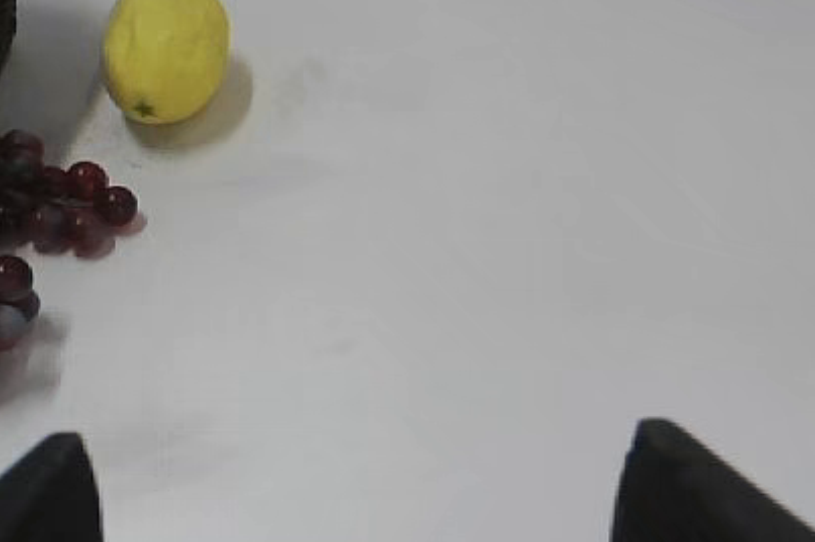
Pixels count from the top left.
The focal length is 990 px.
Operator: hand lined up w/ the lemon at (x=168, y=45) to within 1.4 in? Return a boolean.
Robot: False
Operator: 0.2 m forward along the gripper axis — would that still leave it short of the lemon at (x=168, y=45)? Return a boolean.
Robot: True
